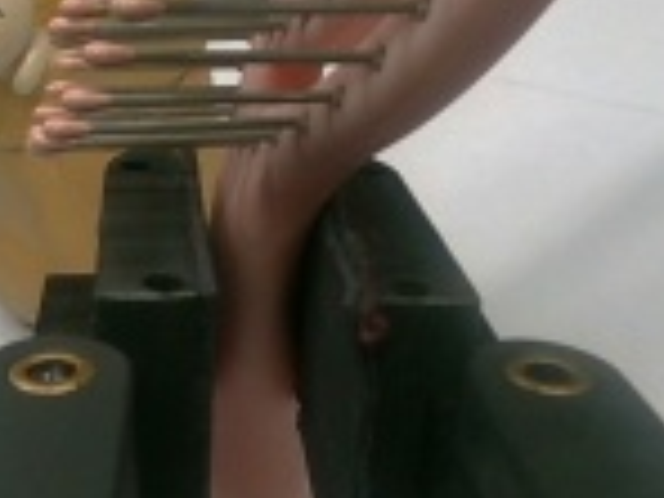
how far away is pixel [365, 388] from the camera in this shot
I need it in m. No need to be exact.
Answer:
Approximately 0.08 m.
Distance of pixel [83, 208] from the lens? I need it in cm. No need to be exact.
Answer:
Close to 24 cm.
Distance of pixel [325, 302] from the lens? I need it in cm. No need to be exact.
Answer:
The depth is 10 cm.
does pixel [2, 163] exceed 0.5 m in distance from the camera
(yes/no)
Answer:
no
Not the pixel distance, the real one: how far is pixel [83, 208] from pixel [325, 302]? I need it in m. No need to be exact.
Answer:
Estimated: 0.16 m.
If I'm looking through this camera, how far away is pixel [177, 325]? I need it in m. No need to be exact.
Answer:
Around 0.08 m.
